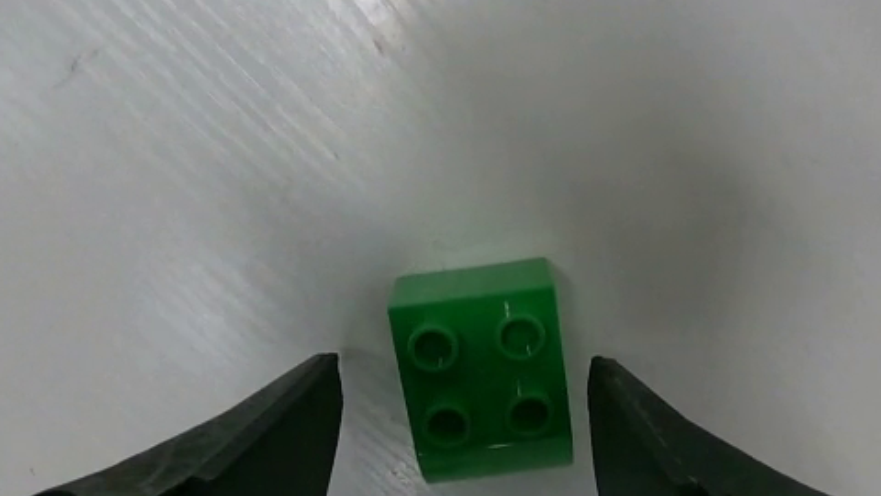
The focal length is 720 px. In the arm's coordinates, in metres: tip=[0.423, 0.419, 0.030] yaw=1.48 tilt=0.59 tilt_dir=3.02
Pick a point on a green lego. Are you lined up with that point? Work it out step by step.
Green lego: at (476, 331)
Where the gripper would land: (461, 372)
Error right in the image ≈ 0.003 m
Error up in the image ≈ 0.013 m
Image right, in the arm's axes = (cos(yaw), sin(yaw)) = (cos(1.48), sin(1.48)) = (0.091, 0.996)
Image up, in the arm's axes = (-sin(yaw), cos(yaw)) = (-0.996, 0.091)
Move = error right * image right + error up * image up = 0.003 * (0.091, 0.996) + 0.013 * (-0.996, 0.091) = (-0.013, 0.004) m
Goal = tip + move = (0.423, 0.419) + (-0.013, 0.004) = (0.410, 0.423) m
Distance to move = sqrt((-0.013)^2 + 0.004^2) = 0.014 m
Lined up (within 0.02 m)? 0.014 < 0.02, so yes
